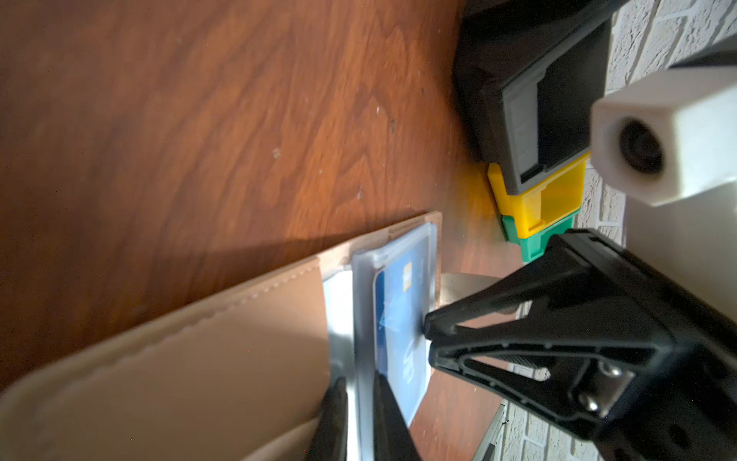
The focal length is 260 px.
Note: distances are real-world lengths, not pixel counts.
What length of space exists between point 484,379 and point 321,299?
0.330 ft

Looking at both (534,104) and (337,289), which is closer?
(337,289)

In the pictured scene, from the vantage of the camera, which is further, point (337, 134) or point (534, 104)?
point (534, 104)

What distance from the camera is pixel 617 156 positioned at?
95mm

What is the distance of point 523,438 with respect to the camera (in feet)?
2.266

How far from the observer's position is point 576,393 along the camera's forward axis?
117 mm

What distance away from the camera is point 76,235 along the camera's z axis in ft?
0.136

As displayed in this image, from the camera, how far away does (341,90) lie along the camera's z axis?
86mm

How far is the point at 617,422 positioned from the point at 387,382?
4.32 inches

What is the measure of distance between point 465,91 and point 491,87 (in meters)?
0.031

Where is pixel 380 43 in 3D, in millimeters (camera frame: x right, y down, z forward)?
(7, -72, 100)

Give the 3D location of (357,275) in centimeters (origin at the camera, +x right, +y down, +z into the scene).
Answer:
(-0.2, 1.3, 10.0)

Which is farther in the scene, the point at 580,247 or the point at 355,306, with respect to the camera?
the point at 580,247

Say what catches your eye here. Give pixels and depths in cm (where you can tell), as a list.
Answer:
- blue credit card (398,304): 11.9 cm
- tan card holder (200,360)

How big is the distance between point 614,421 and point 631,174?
0.098m

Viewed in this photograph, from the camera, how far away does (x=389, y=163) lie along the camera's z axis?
0.373 ft

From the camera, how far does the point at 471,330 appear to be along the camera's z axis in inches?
4.86

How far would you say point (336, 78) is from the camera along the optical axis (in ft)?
0.275
